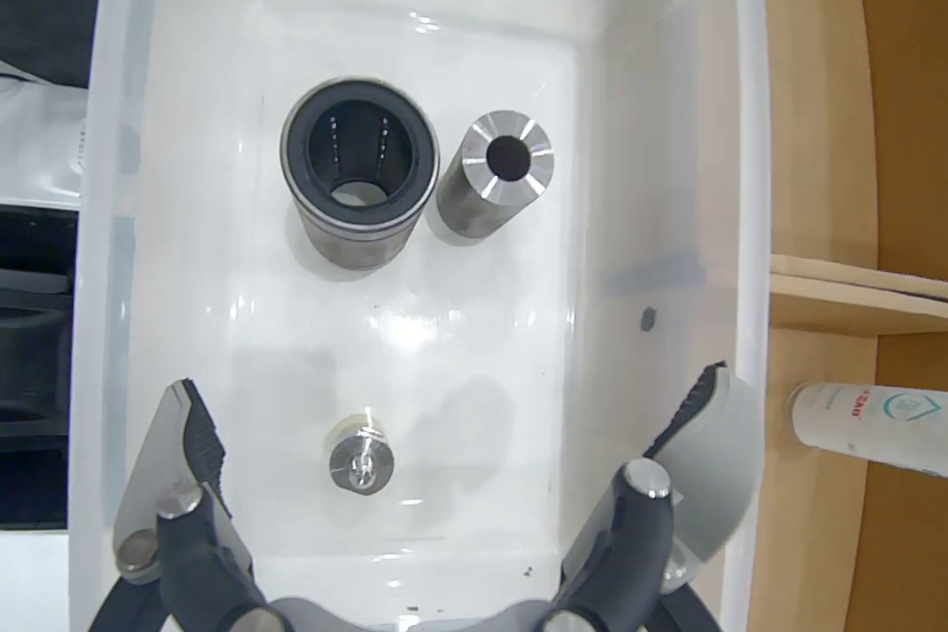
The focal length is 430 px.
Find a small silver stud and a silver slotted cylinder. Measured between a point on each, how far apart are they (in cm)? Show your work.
Small silver stud: at (361, 464), depth ≈ 16.2 cm
Silver slotted cylinder: at (495, 178), depth ≈ 16.3 cm
Gap across the image ≈ 12.2 cm
Depth gap = 16.3 − 16.2 = 0.1 cm
Total distance = √(gap across the image² + depth gap²) = √(12.2² + 0.1²) = 12.2 cm
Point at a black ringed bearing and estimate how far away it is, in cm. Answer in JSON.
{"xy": [358, 167], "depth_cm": 18.7}
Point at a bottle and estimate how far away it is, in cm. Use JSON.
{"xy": [889, 430], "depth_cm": 18.9}
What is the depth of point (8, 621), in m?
0.392
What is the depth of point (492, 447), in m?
0.220
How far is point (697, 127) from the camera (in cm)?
14.8
